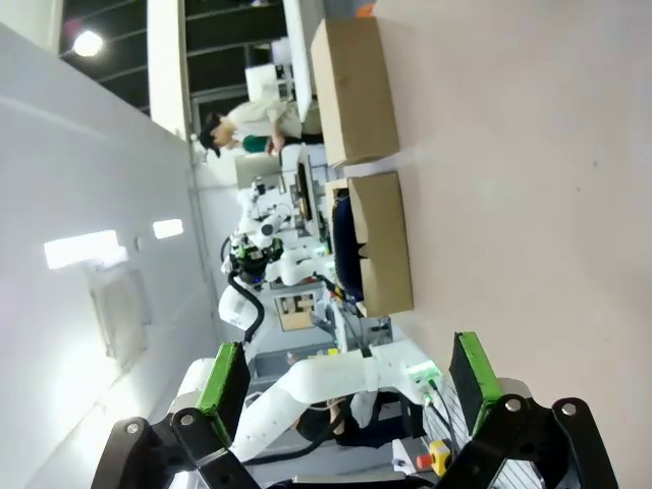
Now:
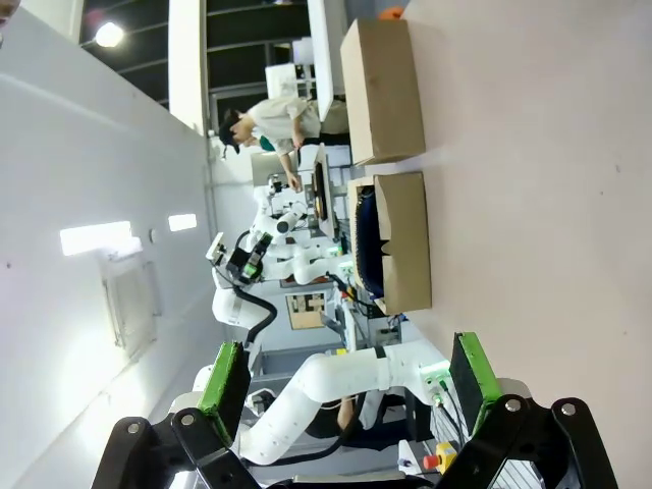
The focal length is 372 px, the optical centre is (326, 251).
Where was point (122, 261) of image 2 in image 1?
[109, 271]
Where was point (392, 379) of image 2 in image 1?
[380, 379]
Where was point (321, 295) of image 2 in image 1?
[310, 296]
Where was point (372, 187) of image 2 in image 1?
[346, 190]
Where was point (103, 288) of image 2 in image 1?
[91, 299]
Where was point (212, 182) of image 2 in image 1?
[196, 187]
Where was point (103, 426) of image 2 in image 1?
[98, 438]
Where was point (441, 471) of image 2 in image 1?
[435, 469]
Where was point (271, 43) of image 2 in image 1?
[251, 45]
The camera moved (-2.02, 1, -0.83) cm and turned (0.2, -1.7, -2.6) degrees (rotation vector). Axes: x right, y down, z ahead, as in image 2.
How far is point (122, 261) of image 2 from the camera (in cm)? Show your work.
In image 1: (109, 271)
Lens distortion: too large to triangulate
Depth by eye ≈ 278.1 cm
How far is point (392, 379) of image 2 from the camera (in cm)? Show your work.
In image 1: (380, 379)
Lens distortion: too large to triangulate
Depth by eye ≈ 89.9 cm
